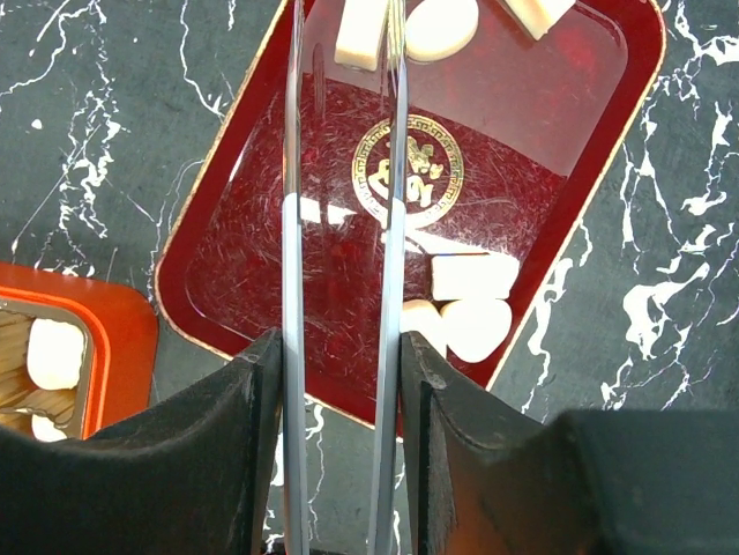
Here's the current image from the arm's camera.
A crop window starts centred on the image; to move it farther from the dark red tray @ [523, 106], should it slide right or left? Left.
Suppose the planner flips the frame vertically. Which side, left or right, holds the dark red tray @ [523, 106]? Right.
